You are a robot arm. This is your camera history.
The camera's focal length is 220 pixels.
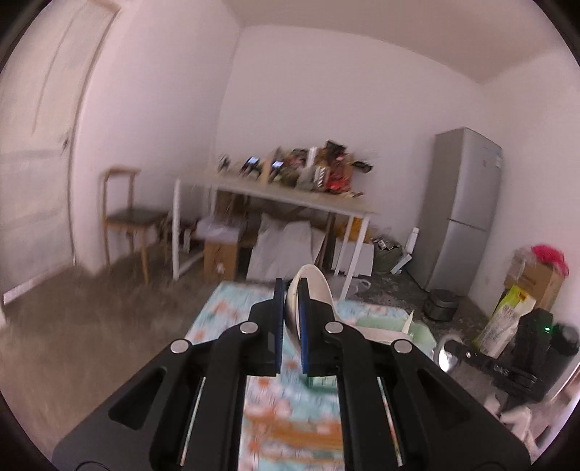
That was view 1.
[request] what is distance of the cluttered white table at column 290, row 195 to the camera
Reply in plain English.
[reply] Somewhere near 111cm.
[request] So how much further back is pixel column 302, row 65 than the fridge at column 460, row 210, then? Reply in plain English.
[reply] About 47cm.
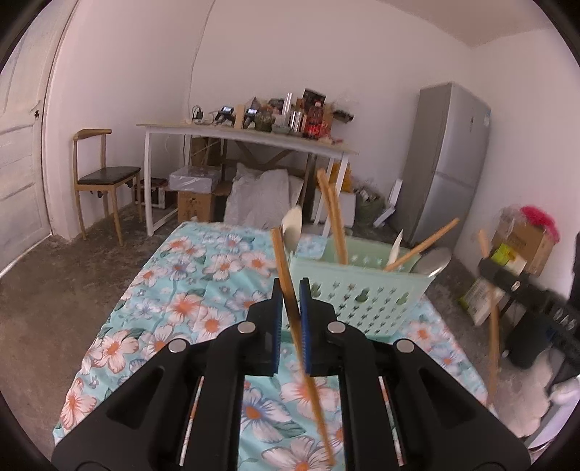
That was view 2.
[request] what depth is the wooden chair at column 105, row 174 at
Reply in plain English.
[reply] 99cm.
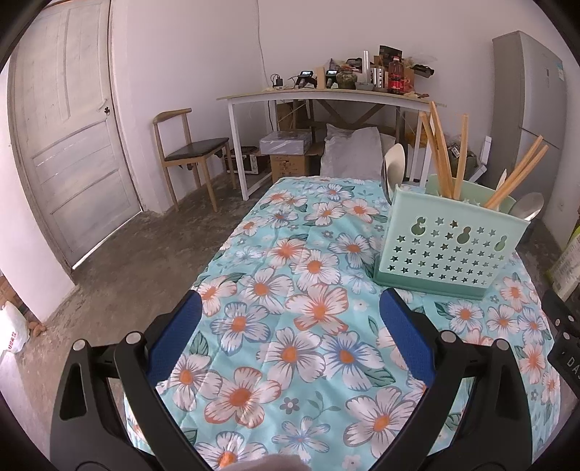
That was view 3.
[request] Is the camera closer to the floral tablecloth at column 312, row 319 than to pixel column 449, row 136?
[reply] Yes.
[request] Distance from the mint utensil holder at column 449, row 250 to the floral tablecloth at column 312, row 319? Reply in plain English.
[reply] approx 18cm
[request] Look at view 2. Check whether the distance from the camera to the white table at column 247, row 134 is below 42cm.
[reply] No.
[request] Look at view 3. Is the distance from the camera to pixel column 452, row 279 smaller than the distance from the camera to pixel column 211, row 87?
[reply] Yes.
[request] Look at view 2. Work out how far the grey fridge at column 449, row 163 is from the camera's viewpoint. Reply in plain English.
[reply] Close to 153cm.
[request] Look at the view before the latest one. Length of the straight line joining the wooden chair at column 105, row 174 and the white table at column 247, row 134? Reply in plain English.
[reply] Roughly 95cm.
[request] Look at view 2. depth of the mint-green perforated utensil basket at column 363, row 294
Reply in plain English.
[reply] About 24cm from the camera.
